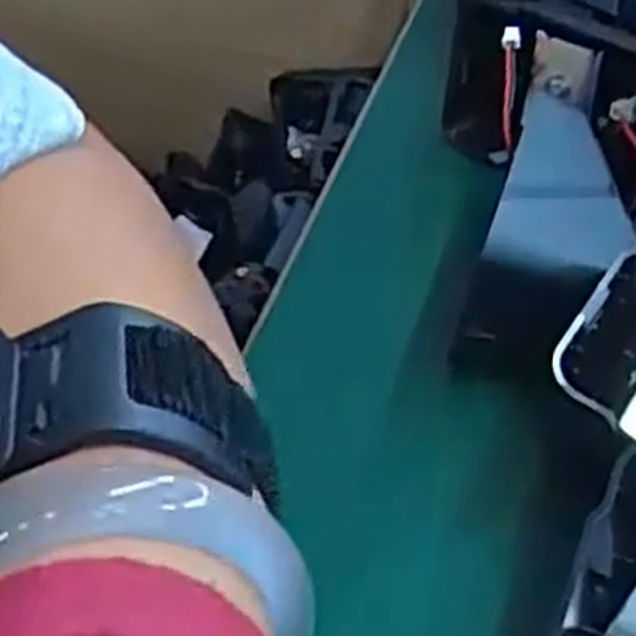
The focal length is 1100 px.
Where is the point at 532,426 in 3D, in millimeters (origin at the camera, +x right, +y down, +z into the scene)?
(49, 25, 246)

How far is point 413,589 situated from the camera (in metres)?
0.220

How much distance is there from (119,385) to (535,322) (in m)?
0.103

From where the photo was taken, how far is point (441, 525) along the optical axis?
23.0 cm

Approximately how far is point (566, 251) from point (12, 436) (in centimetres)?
12.2

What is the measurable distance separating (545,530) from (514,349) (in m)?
0.046

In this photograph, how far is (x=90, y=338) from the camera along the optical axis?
196 millimetres

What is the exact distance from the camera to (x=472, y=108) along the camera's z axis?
12.48 inches

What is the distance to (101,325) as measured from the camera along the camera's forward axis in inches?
7.81

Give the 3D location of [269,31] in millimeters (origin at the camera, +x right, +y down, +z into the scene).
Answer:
(-27, -171, 683)

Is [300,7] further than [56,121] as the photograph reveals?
Yes

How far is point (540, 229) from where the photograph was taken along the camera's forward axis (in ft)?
0.781

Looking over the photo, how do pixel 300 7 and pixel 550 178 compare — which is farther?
pixel 300 7

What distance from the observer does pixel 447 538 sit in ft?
0.748

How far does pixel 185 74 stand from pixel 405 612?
54.7 centimetres

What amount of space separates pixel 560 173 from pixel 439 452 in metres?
0.070

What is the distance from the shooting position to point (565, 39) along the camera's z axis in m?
0.298

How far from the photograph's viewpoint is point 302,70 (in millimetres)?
688

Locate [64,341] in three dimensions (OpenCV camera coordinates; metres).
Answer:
(-0.043, 0.004, 0.198)

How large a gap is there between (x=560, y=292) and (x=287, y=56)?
483mm
